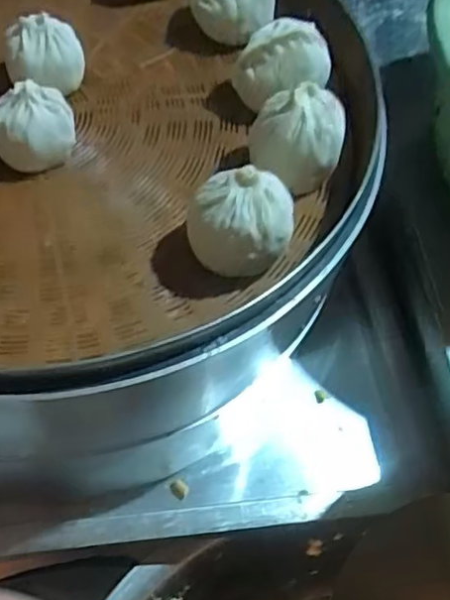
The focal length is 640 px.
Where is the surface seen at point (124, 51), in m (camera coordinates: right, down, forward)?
(-0.083, -0.185, 0.558)

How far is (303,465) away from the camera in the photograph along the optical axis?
0.539 metres

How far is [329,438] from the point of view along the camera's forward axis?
1.842 ft

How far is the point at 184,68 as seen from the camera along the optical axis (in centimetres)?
55.8

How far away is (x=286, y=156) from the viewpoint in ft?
1.524

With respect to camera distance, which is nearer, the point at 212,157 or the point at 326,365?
the point at 212,157

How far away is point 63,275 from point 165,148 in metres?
0.134

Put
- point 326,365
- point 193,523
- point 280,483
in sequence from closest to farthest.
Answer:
1. point 193,523
2. point 280,483
3. point 326,365

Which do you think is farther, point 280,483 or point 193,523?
point 280,483

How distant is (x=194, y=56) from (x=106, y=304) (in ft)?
0.799

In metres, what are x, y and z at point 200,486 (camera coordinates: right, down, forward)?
(-0.019, 0.155, 0.515)

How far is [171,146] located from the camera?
510mm

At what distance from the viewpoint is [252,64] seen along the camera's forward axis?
0.516m

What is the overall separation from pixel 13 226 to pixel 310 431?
11.77 inches

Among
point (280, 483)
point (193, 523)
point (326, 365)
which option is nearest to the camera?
point (193, 523)

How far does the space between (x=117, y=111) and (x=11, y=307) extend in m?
0.191

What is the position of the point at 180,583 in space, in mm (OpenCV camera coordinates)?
(-35, 236, 496)

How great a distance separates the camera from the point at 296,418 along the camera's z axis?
0.566 metres

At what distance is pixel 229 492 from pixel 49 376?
23.0cm

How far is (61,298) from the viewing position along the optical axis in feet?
1.364

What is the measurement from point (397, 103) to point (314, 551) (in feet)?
1.592

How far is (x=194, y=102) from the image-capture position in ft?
1.788
